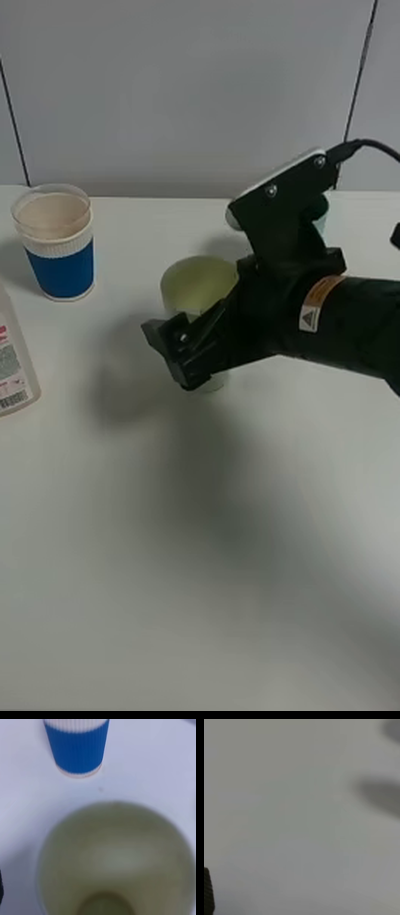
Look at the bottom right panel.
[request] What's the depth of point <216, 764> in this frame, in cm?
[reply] 49 cm
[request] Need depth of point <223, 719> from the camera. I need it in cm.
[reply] 56 cm
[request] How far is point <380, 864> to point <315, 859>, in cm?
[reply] 8 cm
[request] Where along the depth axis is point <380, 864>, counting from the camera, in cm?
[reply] 37 cm
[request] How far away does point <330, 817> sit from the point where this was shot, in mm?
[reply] 413 mm
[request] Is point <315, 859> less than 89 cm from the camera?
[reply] Yes
